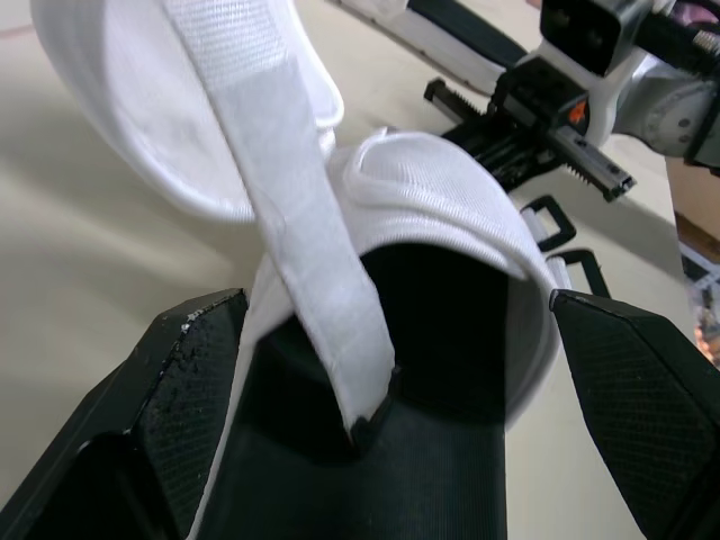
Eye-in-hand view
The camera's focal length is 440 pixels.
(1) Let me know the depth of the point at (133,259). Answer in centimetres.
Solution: 16.4
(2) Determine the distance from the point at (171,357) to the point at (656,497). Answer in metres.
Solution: 0.075
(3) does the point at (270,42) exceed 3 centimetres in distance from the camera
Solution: yes
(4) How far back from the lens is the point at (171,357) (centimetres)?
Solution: 6.6
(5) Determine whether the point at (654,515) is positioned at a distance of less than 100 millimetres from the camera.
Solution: yes
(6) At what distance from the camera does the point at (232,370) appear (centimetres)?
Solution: 9.0
